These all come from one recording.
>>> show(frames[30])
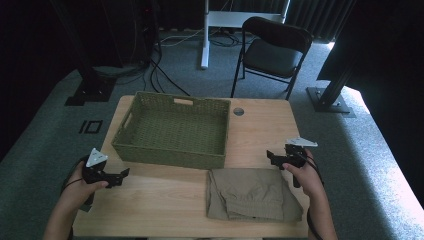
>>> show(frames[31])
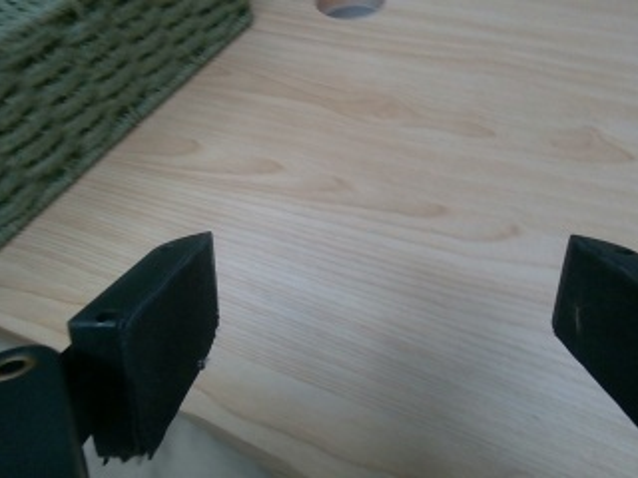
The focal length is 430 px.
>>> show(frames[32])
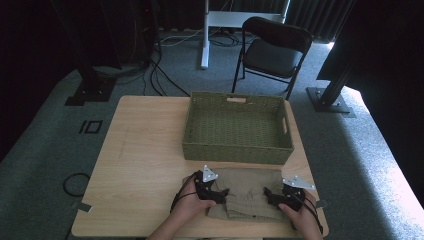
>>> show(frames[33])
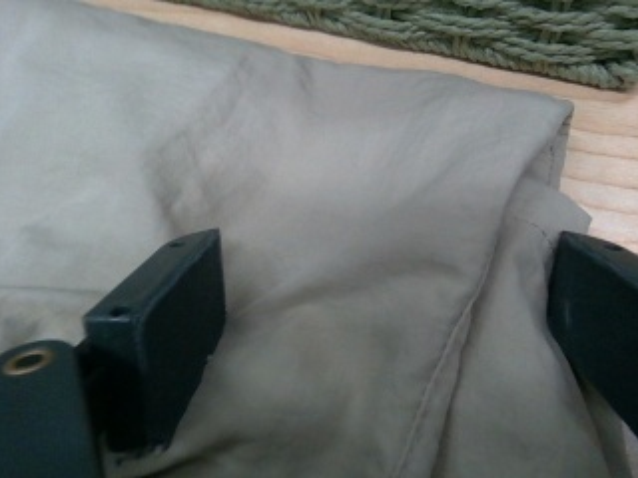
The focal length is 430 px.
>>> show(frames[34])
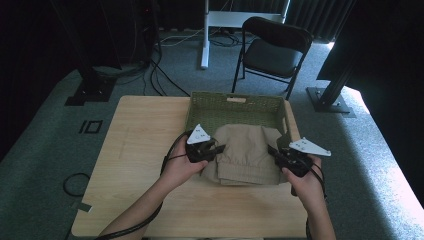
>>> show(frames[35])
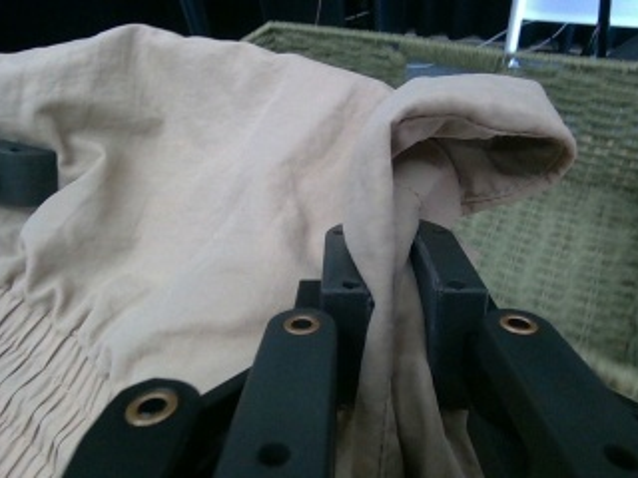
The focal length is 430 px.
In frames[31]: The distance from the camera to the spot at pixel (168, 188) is 22.0 cm.
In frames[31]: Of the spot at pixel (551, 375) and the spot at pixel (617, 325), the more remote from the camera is the spot at pixel (551, 375).
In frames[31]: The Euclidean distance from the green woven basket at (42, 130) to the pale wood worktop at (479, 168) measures 20.5 cm.
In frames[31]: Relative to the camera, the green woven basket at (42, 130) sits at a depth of 20.6 cm.
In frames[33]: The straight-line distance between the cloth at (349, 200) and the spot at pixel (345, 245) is 1.1 cm.
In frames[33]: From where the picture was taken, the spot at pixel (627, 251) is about 7.5 cm away.
